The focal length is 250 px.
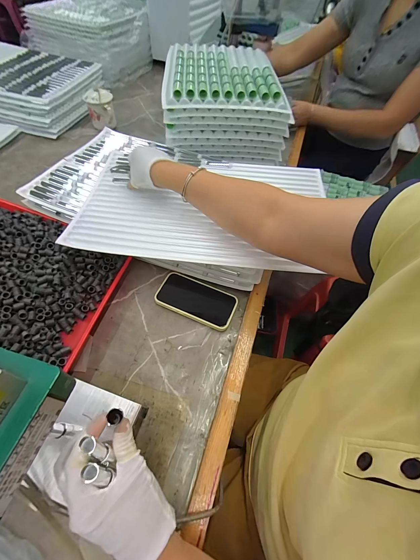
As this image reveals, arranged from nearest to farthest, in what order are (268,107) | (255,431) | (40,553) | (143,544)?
(143,544)
(40,553)
(255,431)
(268,107)

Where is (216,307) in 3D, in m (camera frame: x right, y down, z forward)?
(0.014, 0.061, 0.564)

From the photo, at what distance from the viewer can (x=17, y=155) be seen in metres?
0.72

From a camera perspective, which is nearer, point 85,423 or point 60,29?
point 85,423

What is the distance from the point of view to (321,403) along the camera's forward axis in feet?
0.83

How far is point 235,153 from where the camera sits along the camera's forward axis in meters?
0.69

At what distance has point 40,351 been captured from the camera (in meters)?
0.40

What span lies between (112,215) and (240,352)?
343mm

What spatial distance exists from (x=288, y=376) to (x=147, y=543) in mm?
333

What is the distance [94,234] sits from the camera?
1.415 ft

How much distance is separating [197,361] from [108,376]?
0.478 feet

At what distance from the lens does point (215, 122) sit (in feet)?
2.03

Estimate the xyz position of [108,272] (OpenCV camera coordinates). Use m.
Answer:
(-0.201, -0.014, 0.497)

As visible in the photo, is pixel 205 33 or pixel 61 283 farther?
pixel 205 33

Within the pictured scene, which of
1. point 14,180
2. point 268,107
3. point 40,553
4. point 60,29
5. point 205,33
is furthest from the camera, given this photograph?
point 205,33

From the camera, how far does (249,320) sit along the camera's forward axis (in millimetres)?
453

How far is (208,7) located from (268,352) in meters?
1.54

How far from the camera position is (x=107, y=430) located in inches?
9.59

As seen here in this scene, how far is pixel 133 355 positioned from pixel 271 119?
24.41 inches

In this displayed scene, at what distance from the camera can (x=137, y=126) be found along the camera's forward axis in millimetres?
866

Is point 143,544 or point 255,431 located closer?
point 143,544

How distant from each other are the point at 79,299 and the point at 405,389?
0.46 meters

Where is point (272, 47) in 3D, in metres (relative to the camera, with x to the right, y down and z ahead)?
(0.232, -0.864, 0.931)
